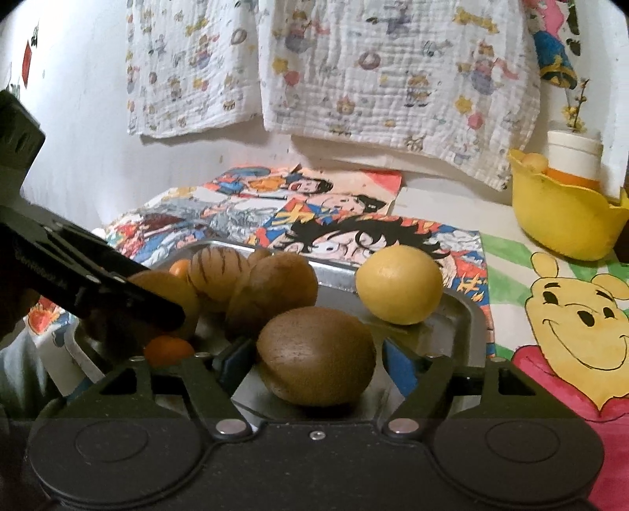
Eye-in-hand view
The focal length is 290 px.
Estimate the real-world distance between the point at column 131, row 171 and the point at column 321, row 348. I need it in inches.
Around 38.2 in
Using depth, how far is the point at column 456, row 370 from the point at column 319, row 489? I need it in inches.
Around 2.6 in
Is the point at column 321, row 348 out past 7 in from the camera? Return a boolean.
False
